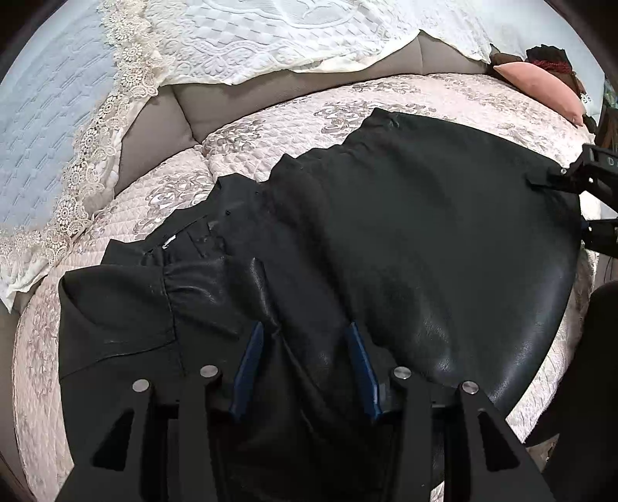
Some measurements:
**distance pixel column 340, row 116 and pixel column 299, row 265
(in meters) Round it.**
approximately 0.30 meters

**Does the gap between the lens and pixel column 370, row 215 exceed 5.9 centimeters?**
yes

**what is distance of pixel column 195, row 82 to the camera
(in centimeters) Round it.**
approximately 33 centimeters

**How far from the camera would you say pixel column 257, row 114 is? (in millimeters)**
approximately 410 millimeters

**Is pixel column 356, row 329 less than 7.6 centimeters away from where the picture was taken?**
no

